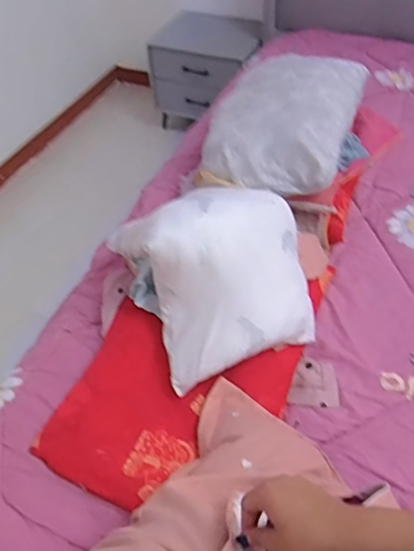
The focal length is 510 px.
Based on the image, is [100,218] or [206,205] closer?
[206,205]

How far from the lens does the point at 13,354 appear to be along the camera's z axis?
2019 mm

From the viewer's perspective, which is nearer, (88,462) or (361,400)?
(88,462)

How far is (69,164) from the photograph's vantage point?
221.3 cm

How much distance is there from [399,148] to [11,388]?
123.3cm

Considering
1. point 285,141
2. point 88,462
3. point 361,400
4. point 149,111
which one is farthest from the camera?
point 149,111

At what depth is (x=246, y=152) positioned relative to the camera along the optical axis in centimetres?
119.1

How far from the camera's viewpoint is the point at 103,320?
1.092m

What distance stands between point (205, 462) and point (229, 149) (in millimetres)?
736

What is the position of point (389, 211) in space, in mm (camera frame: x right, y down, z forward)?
(477, -169, 1303)

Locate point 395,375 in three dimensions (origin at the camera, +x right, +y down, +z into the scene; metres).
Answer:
(0.374, 0.198, 0.988)

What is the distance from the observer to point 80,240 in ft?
7.253

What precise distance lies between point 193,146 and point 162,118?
964 mm

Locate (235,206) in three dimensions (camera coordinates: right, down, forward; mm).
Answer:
(56, -136, 989)

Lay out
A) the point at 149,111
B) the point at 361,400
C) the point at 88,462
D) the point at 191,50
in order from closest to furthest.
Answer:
the point at 88,462 → the point at 361,400 → the point at 191,50 → the point at 149,111

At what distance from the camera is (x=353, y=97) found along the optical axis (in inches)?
49.99

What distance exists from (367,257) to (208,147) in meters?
0.473

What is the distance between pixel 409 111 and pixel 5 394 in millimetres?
1370

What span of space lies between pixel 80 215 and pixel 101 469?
152.3 centimetres

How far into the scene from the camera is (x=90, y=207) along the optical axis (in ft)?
7.333

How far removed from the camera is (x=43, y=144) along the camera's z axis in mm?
2338

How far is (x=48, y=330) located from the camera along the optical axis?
1.129 m
